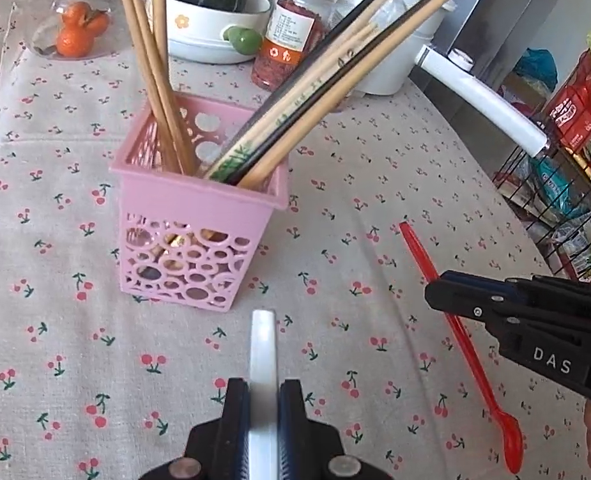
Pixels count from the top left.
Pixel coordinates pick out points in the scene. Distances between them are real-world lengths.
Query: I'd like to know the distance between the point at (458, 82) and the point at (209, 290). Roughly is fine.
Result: about 0.43 meters
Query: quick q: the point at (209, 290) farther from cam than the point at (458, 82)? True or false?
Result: false
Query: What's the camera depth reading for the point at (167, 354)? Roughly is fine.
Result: about 0.20 meters
